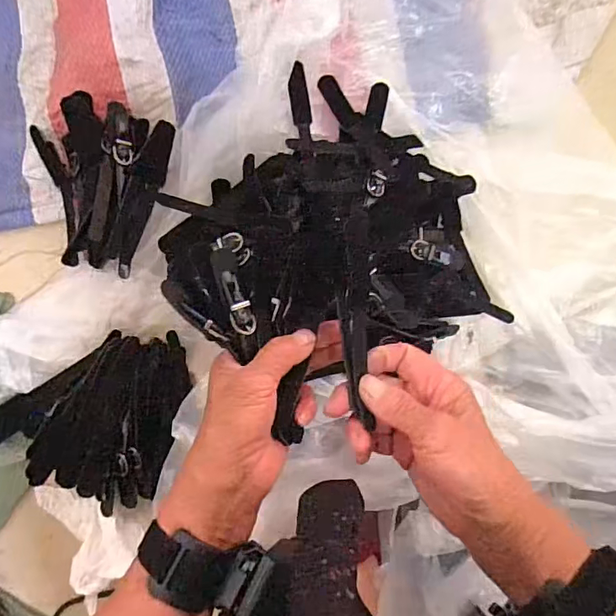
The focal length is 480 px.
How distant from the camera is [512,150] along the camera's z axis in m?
0.447

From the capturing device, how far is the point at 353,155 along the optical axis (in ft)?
1.390

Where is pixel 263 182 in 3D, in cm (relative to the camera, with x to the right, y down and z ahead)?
(-3.8, -10.7, 41.2)

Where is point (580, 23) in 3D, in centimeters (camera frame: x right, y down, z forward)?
(26.4, -27.7, 47.1)

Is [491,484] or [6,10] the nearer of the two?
[491,484]

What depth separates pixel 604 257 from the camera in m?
0.467

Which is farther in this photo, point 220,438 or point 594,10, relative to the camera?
point 594,10

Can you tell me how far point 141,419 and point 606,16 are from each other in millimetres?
585

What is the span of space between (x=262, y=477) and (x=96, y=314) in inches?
9.66

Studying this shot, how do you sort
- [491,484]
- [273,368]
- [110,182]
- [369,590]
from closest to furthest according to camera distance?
[491,484] → [273,368] → [369,590] → [110,182]

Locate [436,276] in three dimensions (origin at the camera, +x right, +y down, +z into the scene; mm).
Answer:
(117, -29, 440)

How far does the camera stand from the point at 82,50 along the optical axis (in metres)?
0.437

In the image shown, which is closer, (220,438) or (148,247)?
(220,438)

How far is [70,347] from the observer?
0.445 m

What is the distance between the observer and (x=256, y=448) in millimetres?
286

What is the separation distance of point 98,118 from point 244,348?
260mm

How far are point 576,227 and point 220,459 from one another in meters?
0.381

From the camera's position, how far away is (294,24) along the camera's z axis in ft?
1.307

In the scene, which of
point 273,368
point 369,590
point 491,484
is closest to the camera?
point 491,484

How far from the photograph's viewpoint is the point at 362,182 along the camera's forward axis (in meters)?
0.417

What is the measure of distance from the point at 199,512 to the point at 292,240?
22.9cm

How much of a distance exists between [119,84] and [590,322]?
0.494m

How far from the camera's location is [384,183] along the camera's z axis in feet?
1.382
